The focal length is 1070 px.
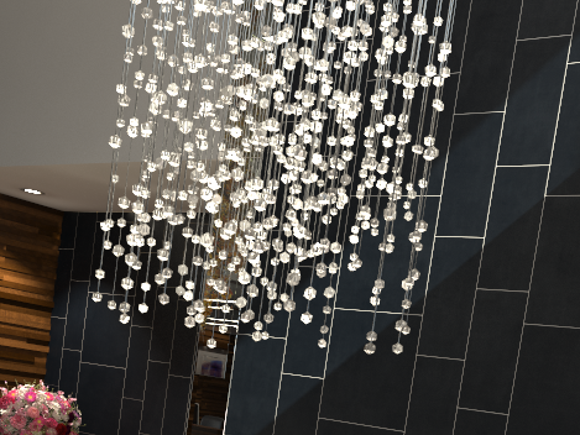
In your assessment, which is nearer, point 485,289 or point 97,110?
point 485,289

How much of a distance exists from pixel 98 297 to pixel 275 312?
166cm

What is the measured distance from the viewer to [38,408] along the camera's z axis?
7996 millimetres

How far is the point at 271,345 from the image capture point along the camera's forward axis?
5755 mm

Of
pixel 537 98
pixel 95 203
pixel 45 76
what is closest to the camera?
pixel 537 98

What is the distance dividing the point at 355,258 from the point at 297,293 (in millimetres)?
1028

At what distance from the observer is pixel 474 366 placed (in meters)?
4.89

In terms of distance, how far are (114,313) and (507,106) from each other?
4.48 meters

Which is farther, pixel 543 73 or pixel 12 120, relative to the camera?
pixel 12 120

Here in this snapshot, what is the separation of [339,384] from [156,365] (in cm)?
315

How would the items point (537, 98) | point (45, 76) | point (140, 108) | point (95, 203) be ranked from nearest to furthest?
point (537, 98)
point (140, 108)
point (45, 76)
point (95, 203)

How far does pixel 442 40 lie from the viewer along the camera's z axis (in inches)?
214

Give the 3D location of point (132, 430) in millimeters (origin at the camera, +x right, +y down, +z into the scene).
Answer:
(-1237, 1611, 8302)

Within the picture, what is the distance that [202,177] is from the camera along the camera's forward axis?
452cm

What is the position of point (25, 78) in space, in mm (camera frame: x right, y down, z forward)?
(-1727, -852, 7701)

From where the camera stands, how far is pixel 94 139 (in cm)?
709

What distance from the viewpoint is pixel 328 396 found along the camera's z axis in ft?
17.8

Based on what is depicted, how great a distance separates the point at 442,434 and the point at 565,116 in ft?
4.85

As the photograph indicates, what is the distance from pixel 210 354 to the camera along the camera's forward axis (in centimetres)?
605

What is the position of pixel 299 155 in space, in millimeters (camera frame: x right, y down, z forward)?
(36, -198, 3833)

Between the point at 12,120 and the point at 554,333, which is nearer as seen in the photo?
the point at 554,333

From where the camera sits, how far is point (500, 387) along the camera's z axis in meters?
4.77

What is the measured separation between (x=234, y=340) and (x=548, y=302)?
1.91 m
